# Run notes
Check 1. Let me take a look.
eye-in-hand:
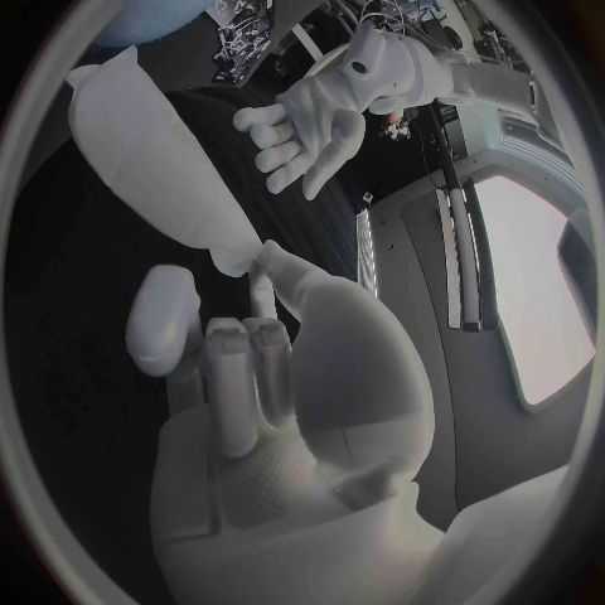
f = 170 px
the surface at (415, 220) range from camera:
1.84 meters.
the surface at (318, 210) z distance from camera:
1.38 meters.
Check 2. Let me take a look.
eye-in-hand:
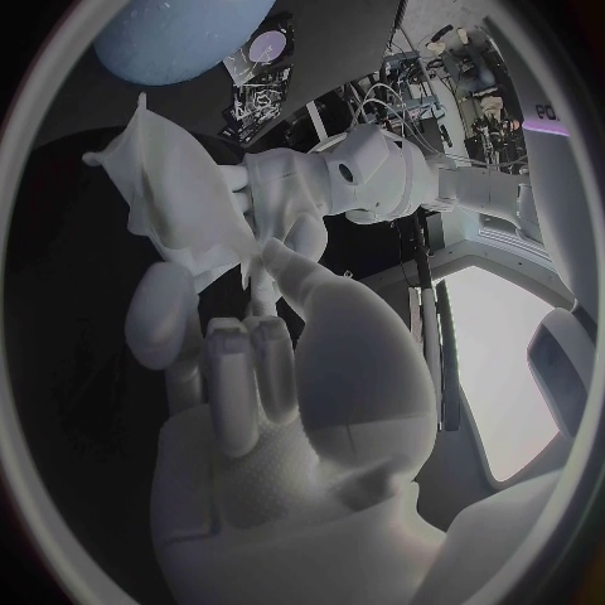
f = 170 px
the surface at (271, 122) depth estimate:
0.49 meters.
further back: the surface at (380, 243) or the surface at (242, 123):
The surface at (380, 243).
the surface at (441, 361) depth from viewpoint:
0.37 meters.
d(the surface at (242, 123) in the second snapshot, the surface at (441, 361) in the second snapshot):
0.83 meters.
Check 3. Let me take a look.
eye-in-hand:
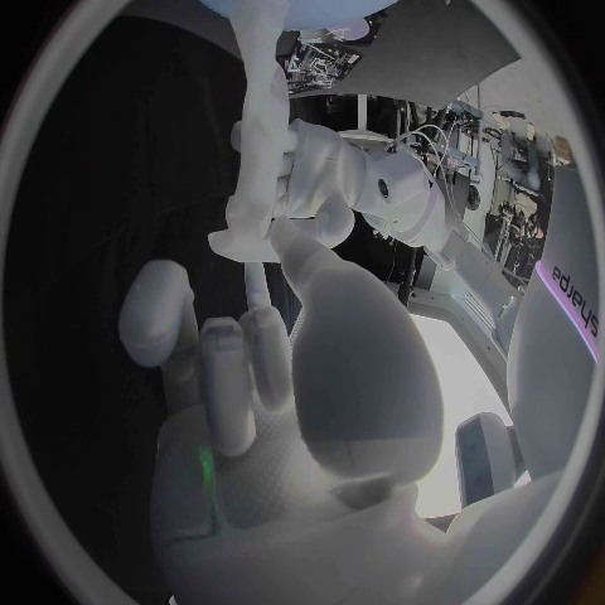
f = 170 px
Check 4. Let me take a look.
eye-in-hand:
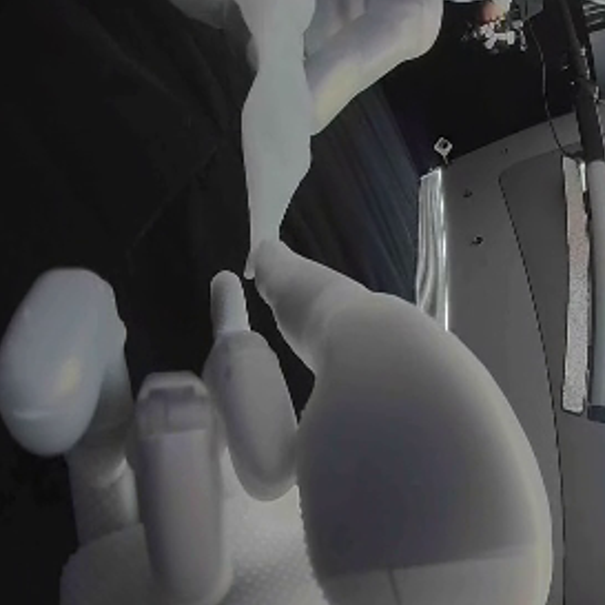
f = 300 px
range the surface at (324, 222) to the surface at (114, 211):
0.73 meters.
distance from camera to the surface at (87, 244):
0.50 meters.
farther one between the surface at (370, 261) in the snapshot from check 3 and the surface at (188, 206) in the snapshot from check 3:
The surface at (370, 261) in the snapshot from check 3.
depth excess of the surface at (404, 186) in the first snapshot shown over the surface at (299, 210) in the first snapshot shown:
1.17 meters.
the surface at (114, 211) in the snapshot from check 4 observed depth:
0.55 meters.
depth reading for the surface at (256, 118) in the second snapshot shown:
0.43 meters.
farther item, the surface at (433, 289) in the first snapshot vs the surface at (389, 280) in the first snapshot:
The surface at (389, 280) in the first snapshot.
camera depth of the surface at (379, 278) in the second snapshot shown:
2.77 meters.
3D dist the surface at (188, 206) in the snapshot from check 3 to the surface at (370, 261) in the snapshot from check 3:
2.91 meters.
